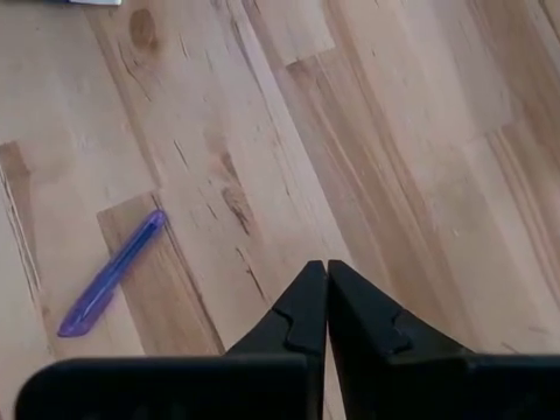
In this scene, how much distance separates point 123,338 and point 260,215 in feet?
0.35

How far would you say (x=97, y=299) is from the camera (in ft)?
0.71

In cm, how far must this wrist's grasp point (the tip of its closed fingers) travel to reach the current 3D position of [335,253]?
11.2

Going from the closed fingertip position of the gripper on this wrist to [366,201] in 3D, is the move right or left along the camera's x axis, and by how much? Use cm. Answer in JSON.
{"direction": "right", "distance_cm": 3.7}

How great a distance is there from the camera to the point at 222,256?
0.727 ft

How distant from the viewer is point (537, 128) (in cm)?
22.4

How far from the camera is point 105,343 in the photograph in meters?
0.22

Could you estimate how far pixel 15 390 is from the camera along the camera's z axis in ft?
0.71

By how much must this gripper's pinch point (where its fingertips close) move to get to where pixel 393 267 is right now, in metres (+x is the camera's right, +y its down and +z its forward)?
(0.052, 0.014, 0.108)

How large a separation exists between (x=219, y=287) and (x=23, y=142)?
151mm

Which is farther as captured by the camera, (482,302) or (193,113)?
(193,113)

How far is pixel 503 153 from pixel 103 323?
0.26m

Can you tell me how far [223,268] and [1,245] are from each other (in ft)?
0.44

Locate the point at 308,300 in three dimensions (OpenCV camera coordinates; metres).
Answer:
(0.006, 0.019, 0.078)

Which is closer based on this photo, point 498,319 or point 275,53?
point 498,319

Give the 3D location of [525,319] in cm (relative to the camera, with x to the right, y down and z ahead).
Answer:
(14.0, 6.2, 20.9)

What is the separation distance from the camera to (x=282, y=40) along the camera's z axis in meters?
0.24

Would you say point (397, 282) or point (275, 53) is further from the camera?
point (275, 53)

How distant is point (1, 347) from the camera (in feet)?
0.72

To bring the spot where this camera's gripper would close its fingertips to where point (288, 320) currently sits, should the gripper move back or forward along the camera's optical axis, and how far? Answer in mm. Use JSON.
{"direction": "back", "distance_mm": 39}

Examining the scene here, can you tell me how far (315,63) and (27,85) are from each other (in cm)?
18.2

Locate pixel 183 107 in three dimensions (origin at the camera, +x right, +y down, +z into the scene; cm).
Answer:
(-5.9, -6.3, 23.5)

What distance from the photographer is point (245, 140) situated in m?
0.23

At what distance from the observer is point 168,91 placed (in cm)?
23.7

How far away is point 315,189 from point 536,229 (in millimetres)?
131
